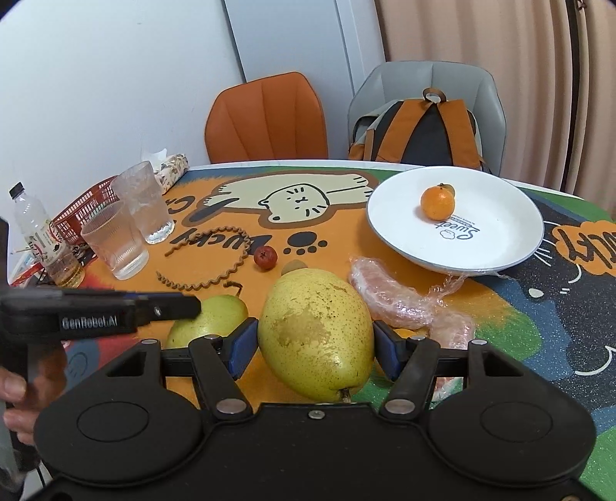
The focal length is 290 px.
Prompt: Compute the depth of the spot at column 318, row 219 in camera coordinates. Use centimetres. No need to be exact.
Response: Close to 39 centimetres.

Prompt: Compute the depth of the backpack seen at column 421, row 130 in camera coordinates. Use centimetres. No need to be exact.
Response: Close to 64 centimetres.

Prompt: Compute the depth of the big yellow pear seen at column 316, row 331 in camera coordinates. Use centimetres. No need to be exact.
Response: Close to 11 centimetres.

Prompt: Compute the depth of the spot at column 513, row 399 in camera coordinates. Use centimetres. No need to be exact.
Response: Close to 5 centimetres.

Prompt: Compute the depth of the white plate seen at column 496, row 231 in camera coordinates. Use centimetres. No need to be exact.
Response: Close to 29 centimetres.

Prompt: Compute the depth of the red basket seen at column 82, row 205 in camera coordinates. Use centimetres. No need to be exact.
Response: Close to 48 centimetres.

